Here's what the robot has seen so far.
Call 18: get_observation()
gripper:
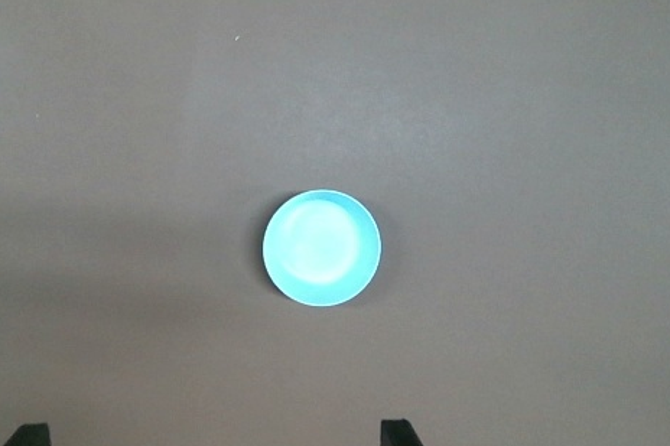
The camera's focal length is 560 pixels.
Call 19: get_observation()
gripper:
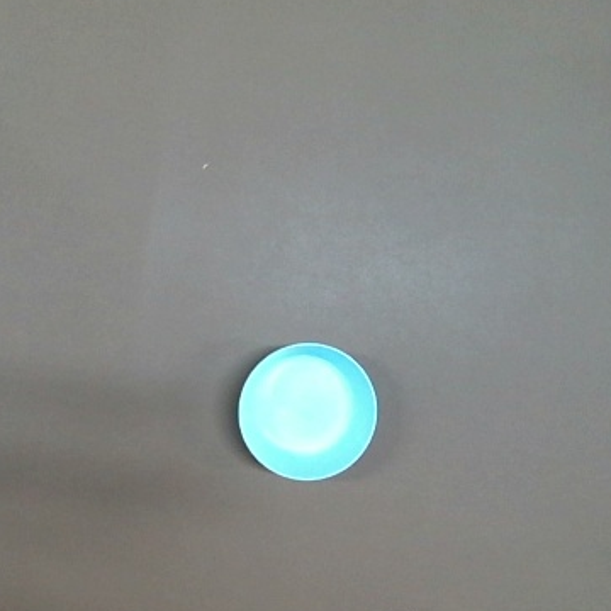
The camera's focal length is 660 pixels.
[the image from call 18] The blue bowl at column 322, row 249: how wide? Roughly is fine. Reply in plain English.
Close to 0.12 m.
